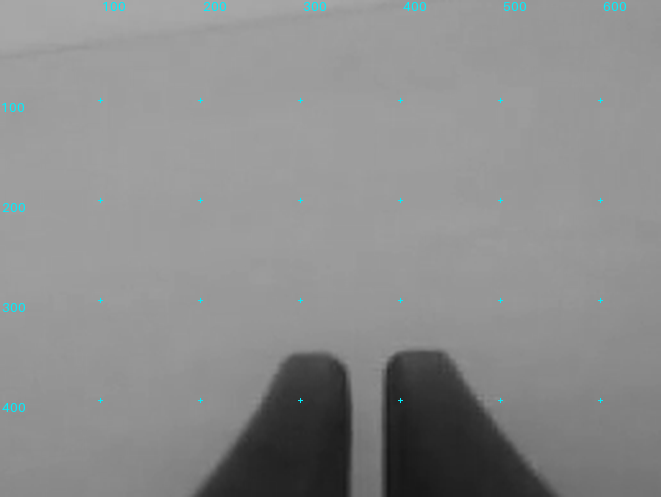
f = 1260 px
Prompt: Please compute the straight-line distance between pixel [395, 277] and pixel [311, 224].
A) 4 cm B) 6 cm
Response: B

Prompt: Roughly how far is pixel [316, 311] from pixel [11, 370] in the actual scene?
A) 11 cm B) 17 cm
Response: A

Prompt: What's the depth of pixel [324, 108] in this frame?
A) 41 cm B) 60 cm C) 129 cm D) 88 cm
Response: B

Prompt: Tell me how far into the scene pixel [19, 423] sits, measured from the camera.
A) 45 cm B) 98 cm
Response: A

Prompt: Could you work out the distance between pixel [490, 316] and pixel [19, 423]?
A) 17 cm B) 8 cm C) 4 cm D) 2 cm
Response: A

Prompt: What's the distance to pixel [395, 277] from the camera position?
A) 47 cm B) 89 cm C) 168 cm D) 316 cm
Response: A

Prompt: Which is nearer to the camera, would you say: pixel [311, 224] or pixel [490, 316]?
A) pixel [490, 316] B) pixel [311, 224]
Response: A

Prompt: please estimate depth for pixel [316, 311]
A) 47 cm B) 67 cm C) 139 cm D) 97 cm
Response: A

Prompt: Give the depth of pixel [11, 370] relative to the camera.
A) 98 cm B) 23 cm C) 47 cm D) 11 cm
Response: C

